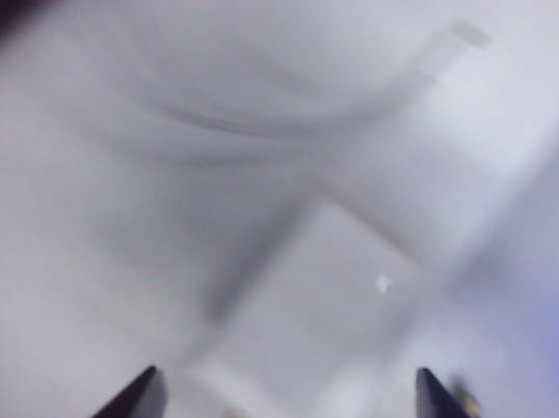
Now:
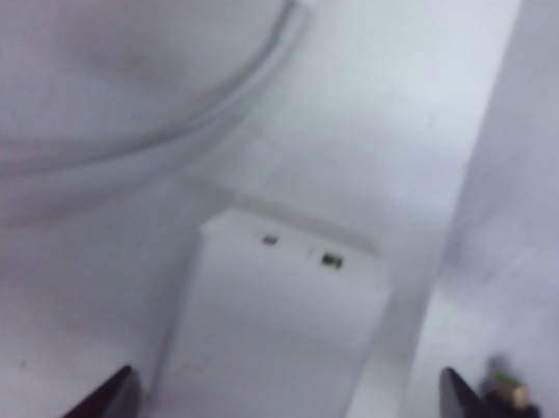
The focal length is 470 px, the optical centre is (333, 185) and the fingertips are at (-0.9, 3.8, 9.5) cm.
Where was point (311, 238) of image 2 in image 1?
[372, 228]
